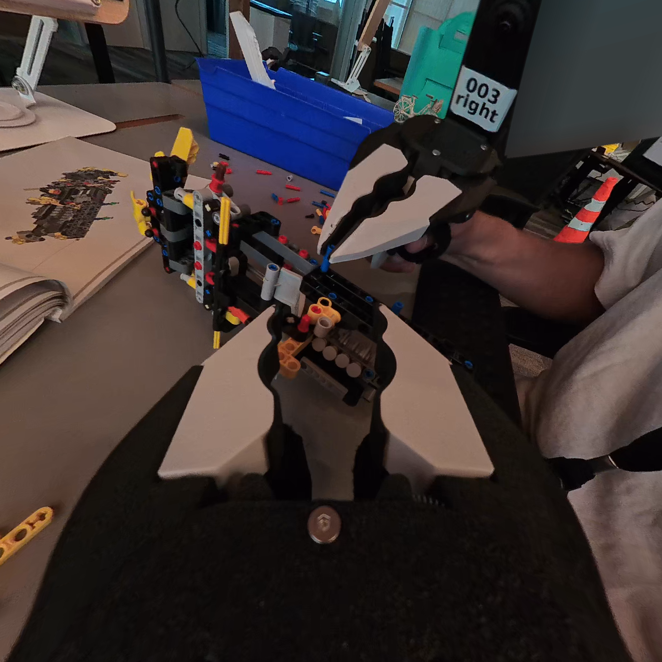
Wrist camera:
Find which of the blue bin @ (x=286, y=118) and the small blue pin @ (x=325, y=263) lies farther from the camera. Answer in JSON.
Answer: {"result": "blue bin"}
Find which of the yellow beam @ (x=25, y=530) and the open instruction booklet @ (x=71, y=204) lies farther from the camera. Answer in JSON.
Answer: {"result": "open instruction booklet"}
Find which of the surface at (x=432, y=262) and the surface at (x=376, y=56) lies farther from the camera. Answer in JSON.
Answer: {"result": "surface at (x=376, y=56)"}
